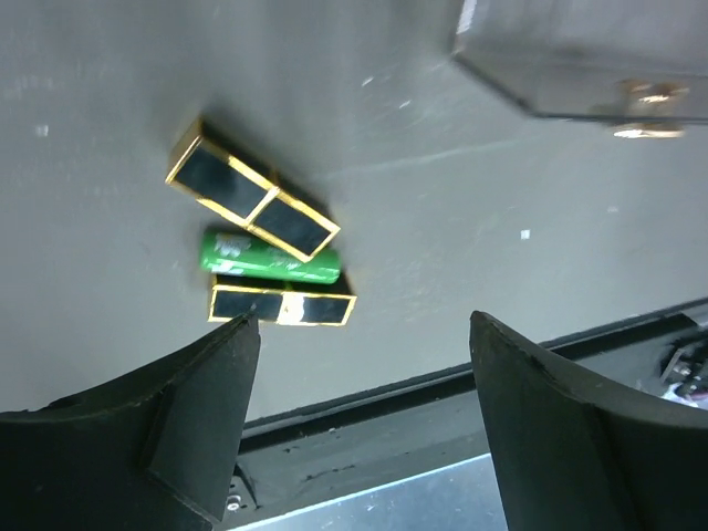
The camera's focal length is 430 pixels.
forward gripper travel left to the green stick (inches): 2.2
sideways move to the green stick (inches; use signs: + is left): +1.8
